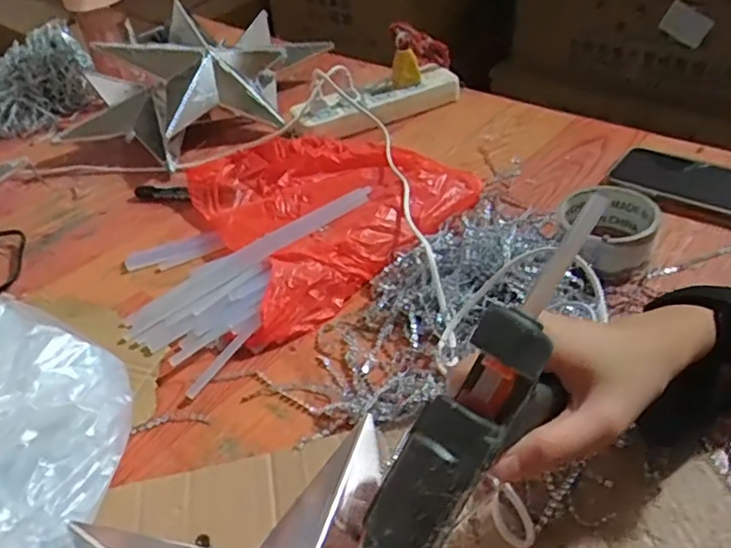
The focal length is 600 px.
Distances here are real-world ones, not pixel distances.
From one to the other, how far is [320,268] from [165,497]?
0.743 ft

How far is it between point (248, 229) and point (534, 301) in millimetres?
416

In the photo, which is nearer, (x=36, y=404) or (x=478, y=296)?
(x=36, y=404)

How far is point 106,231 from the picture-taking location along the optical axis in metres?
0.672

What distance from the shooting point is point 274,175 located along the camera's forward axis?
2.339ft

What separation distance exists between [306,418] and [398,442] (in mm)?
74

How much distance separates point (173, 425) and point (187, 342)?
0.084 m

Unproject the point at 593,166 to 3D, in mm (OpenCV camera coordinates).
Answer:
(259, -121, 684)

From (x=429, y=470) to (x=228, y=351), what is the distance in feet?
1.052

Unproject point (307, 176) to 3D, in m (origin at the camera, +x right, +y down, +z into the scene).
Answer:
(-0.065, -0.110, 0.684)

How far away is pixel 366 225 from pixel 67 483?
0.333 meters

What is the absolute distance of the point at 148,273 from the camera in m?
0.614

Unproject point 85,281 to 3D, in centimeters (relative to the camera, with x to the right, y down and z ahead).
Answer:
(-28.2, 0.7, 60.8)

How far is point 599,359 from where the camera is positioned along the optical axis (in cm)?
27.2

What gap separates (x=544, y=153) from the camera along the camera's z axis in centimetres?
70.6

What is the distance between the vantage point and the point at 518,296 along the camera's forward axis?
0.495 m

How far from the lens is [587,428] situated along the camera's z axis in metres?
0.258

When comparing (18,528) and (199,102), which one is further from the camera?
(199,102)

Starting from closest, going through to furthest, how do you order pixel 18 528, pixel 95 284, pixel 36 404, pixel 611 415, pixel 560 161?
pixel 611 415, pixel 18 528, pixel 36 404, pixel 95 284, pixel 560 161

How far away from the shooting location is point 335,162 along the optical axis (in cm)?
69.4

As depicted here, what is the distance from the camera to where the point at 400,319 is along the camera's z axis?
506 mm

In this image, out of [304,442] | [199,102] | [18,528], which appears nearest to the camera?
[18,528]

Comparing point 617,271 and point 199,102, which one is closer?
point 617,271
